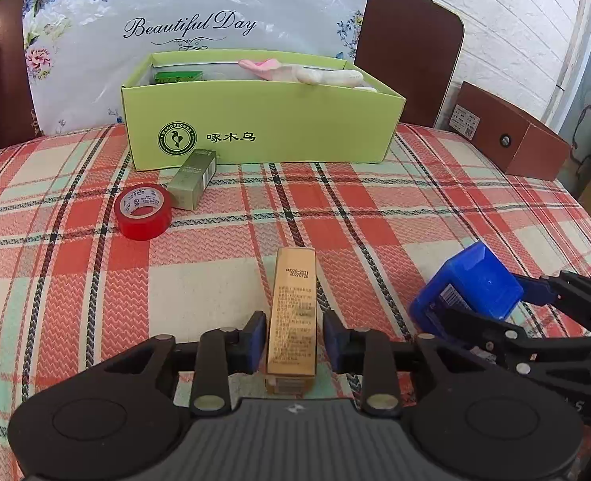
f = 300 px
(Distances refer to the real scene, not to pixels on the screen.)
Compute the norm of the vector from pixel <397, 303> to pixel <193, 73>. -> 34.8 centimeters.
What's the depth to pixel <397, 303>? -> 19.7 centimeters.
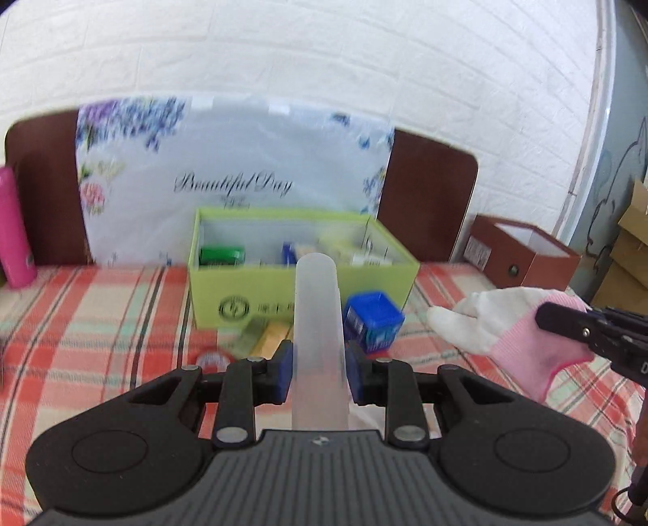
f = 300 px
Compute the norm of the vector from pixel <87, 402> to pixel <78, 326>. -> 11.6 centimeters.
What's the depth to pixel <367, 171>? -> 44.9 centimeters.
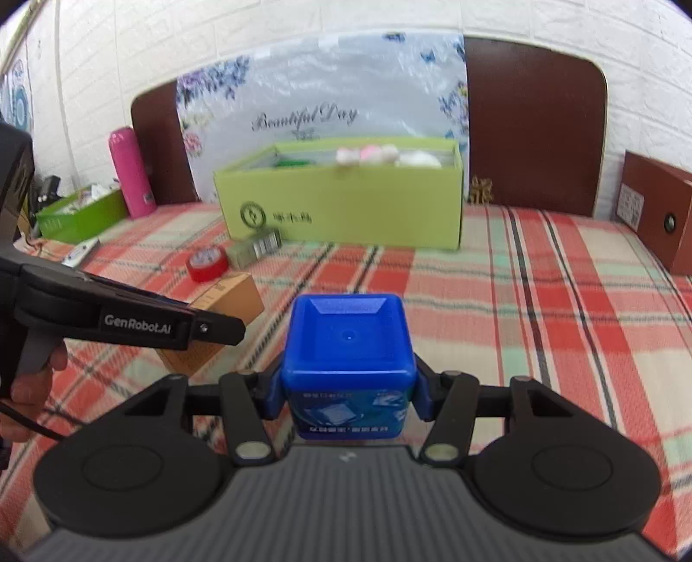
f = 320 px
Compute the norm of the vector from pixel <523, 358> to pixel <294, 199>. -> 26.2 centimeters.
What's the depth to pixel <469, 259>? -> 30.3 centimeters.
